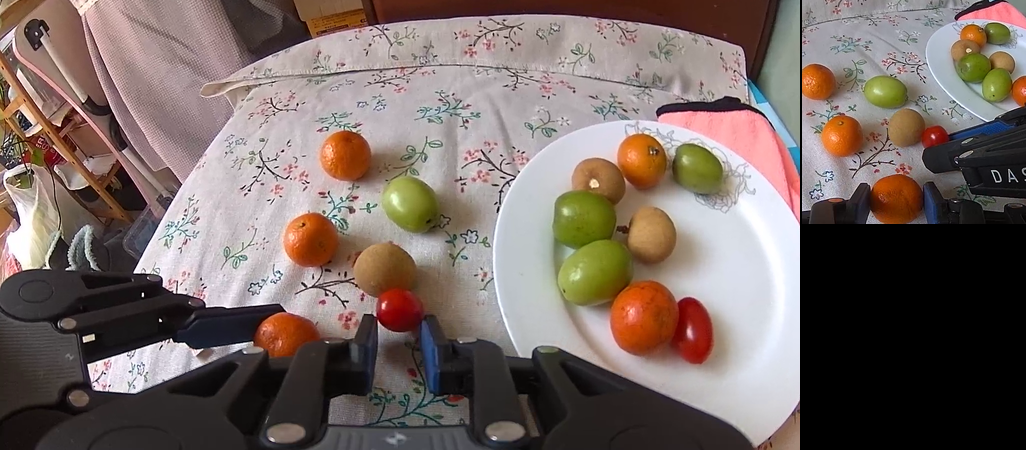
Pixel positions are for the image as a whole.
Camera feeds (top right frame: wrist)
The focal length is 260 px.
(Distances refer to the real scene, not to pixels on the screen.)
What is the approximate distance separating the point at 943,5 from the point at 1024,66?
7.53 inches

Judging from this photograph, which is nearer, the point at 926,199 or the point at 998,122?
the point at 926,199

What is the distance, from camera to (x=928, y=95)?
0.800 feet

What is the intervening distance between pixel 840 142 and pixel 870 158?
28 mm

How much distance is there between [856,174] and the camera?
0.178m

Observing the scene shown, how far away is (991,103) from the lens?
0.237 m

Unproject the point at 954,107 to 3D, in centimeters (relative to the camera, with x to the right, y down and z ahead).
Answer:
(3.7, -0.4, 23.6)

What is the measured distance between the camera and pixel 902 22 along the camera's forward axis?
347mm

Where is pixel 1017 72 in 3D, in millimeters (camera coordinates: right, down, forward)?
(118, -46, 282)

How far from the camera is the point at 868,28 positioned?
0.318 metres

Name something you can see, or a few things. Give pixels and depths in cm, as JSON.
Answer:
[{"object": "green fruit", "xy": [884, 91], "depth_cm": 21.3}, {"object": "orange mandarin", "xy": [895, 210], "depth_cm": 13.4}, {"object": "brown round fruit", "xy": [906, 127], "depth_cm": 18.8}]

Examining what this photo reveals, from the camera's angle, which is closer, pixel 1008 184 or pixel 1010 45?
pixel 1008 184

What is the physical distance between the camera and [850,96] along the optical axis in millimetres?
231

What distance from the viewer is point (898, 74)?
0.853 ft

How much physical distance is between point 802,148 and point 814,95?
0.047 meters

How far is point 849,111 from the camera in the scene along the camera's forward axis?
8.60 inches

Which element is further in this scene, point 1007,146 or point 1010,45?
point 1010,45

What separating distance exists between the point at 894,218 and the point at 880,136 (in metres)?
0.080
